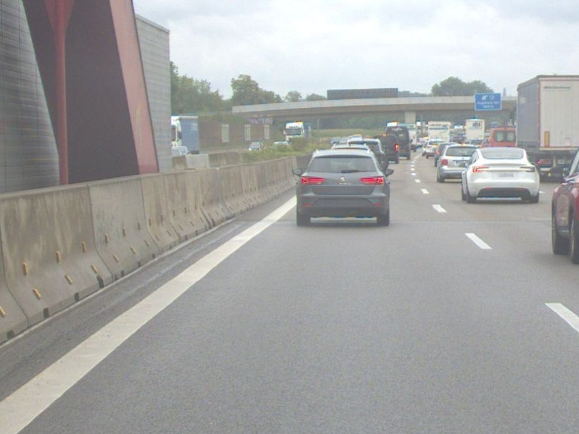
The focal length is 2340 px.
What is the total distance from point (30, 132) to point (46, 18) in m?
3.09

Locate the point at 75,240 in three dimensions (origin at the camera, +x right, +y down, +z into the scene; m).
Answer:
(-1.91, 0.21, 20.99)

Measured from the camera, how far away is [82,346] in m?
17.3

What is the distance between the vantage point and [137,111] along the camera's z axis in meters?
38.0

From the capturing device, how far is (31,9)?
3713 cm

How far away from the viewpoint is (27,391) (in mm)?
14214

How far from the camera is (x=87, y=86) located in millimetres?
34350

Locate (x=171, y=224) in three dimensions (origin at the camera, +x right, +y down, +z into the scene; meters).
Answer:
(-1.51, 0.10, 30.22)

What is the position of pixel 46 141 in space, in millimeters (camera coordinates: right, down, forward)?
(-3968, -1226, 38448)

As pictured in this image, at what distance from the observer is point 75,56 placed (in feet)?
120

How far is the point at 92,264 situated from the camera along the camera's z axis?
21643 mm

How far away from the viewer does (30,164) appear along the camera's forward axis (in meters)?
36.6

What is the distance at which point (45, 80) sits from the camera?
3878 cm

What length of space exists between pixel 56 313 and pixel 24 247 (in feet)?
2.54

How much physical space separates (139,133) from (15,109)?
4.03m
